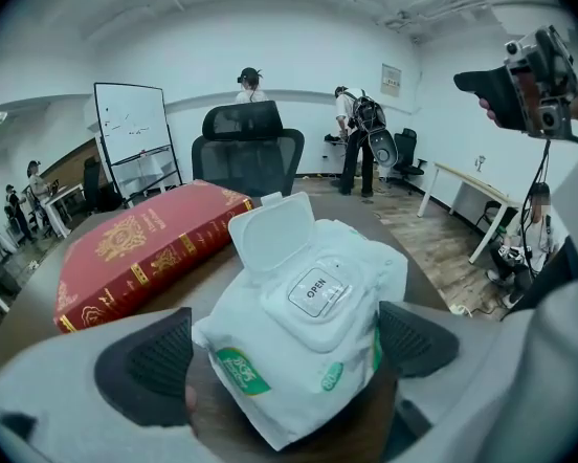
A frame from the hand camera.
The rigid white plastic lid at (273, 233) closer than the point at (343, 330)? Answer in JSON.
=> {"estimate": false}
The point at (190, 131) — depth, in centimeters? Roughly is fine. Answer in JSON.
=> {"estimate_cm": 207}
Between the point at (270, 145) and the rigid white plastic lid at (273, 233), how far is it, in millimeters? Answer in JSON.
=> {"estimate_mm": 640}
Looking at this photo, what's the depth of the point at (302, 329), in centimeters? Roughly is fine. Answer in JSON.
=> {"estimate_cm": 9}
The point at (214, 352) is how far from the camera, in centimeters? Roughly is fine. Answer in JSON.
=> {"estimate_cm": 8}
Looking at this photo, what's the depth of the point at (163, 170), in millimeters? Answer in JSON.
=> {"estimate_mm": 1944}
